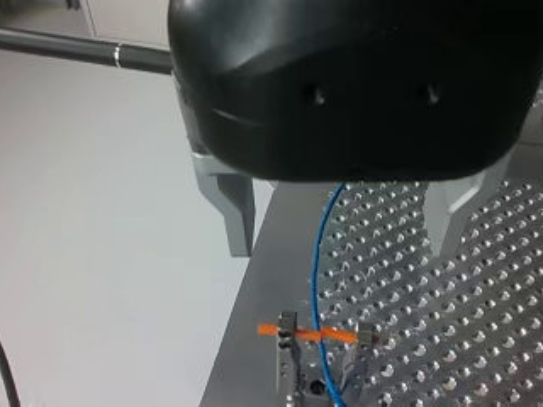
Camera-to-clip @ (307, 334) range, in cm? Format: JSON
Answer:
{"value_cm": 17.2}
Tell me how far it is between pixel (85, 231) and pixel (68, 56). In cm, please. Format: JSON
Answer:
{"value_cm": 58.8}
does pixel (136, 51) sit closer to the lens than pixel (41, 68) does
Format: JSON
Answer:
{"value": true}
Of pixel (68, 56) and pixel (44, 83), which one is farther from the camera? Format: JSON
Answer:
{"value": "pixel (44, 83)"}
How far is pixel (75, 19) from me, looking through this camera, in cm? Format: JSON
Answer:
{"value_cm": 208.6}
